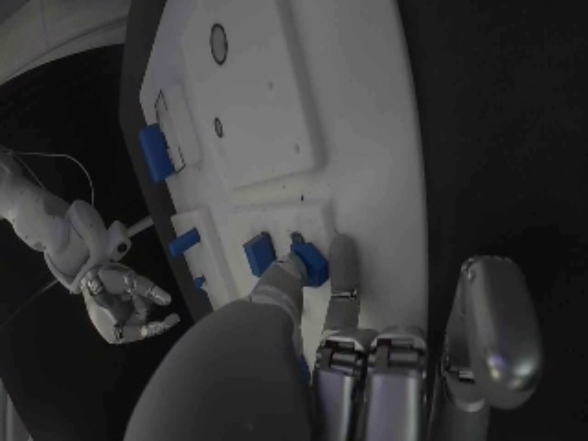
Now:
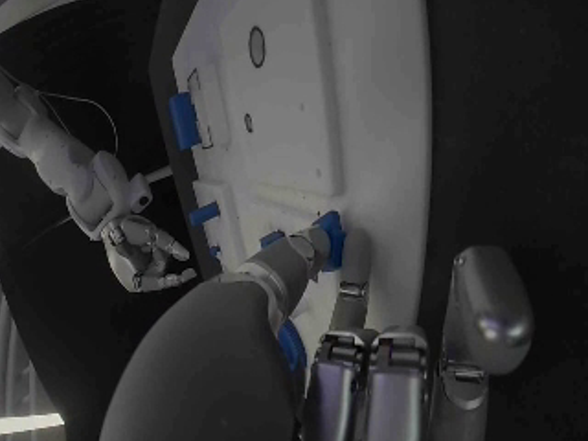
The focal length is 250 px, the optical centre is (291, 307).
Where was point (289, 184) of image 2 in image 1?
[267, 176]
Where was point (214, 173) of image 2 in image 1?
[190, 200]
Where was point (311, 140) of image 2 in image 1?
[284, 118]
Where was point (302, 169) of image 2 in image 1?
[278, 153]
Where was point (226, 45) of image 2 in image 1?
[189, 56]
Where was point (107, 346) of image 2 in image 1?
[104, 405]
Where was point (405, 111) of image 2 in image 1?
[378, 54]
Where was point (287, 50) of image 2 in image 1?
[250, 35]
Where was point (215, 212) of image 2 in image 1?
[196, 238]
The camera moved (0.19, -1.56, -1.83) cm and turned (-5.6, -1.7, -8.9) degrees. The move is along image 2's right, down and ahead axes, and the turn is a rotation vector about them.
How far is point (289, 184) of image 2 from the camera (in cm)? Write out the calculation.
In image 1: (267, 176)
Lens distortion: too large to triangulate
Depth by eye ≈ 16.1 cm
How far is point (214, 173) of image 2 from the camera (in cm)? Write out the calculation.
In image 1: (190, 200)
Lens distortion: too large to triangulate
Depth by eye ≈ 31.0 cm
